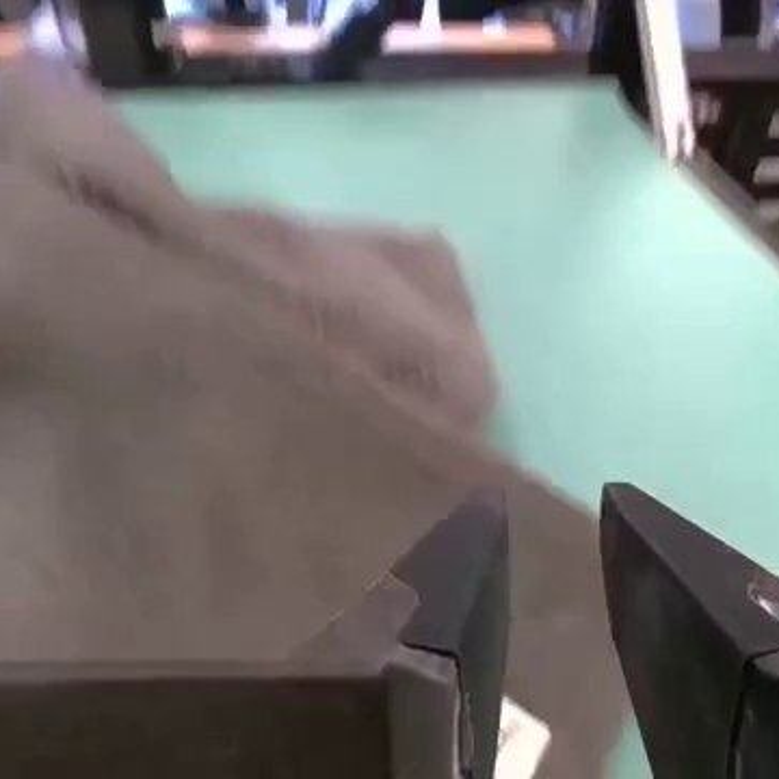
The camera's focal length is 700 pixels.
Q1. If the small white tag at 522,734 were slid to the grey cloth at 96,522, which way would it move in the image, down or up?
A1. up

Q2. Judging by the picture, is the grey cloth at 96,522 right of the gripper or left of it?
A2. left

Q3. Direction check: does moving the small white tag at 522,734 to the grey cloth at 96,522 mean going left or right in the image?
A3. left

